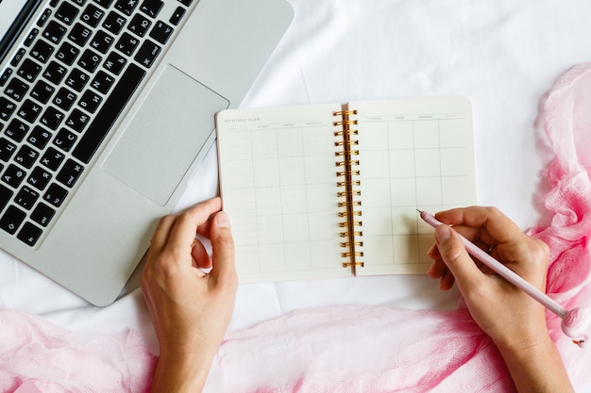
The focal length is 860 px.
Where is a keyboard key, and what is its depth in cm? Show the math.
Location: (109, 113)
Endpoints: (78, 158), (139, 67)
Size in pixels = sqrt((139 - 78)^2 + (158 - 67)^2) = 110 px
Physical size: about 9.1 cm
Depth = focal length * physical size / size in pixels = 860 * 9.1 / 110 = 71.1 cm
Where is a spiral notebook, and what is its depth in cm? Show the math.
Location: (343, 184)
Endpoints: (224, 208), (473, 157)
Size in pixels = sqrt((473 - 224)^2 + (208 - 157)^2) = 254 px
Physical size: about 21.9 cm
Depth = focal length * physical size / size in pixels = 860 * 21.9 / 254 = 74.1 cm
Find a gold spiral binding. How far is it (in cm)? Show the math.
Location: (347, 187)
Endpoints: (344, 109), (353, 273)
Size in pixels = sqrt((353 - 344)^2 + (273 - 109)^2) = 164 px
Physical size: about 14.2 cm
Depth = focal length * physical size / size in pixels = 860 * 14.2 / 164 = 74.5 cm
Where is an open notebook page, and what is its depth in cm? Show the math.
Location: (282, 190)
Endpoints: (269, 109), (294, 277)
Size in pixels = sqrt((294 - 269)^2 + (277 - 109)^2) = 170 px
Physical size: about 14.6 cm
Depth = focal length * physical size / size in pixels = 860 * 14.6 / 170 = 73.9 cm
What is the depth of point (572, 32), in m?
0.742
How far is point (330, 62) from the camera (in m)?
0.746
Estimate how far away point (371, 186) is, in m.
0.737
